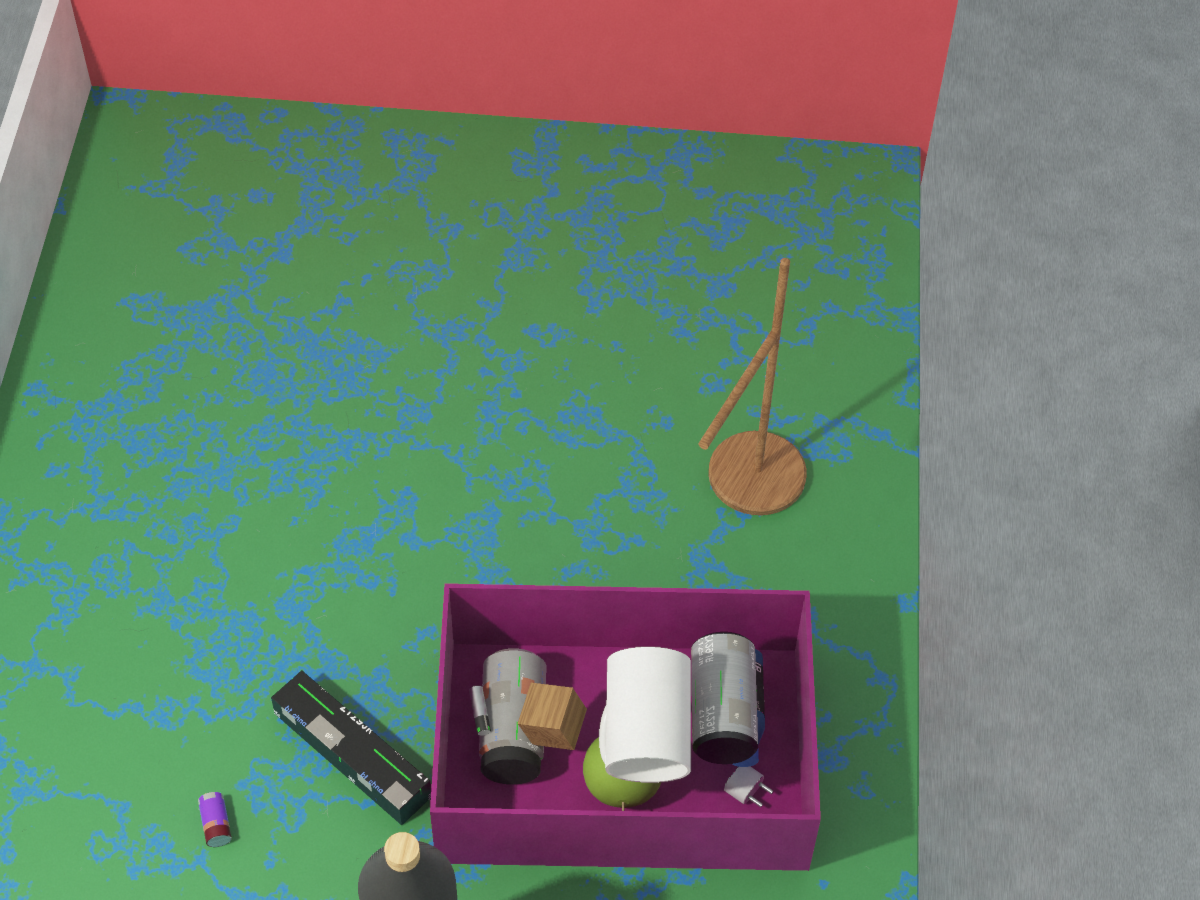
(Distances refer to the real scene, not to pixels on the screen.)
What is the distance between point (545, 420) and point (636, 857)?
56.8cm

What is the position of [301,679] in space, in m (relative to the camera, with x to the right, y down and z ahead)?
(-0.314, 0.241, 2.301)

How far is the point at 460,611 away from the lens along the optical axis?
2312mm

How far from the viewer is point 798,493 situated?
2477 mm

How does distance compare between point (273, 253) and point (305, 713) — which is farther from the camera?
point (273, 253)

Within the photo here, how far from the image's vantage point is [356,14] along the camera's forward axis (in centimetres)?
269.4

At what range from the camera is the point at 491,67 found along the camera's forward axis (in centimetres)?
274.9

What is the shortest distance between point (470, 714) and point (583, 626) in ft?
0.498

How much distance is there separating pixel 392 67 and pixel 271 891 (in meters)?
1.085

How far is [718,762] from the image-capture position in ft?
7.288

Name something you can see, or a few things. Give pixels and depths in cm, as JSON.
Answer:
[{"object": "can", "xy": [724, 698], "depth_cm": 219.8}, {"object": "box", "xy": [352, 747], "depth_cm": 225.6}]

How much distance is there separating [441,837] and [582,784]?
0.176 m

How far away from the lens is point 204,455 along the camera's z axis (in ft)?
8.232

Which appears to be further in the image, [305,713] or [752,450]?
[752,450]

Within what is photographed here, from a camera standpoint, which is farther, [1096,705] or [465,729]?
[1096,705]

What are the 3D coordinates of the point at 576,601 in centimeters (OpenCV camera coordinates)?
(-2.5, 15.9, 229.2)

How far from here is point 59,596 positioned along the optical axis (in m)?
2.399

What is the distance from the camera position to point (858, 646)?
237.8 cm
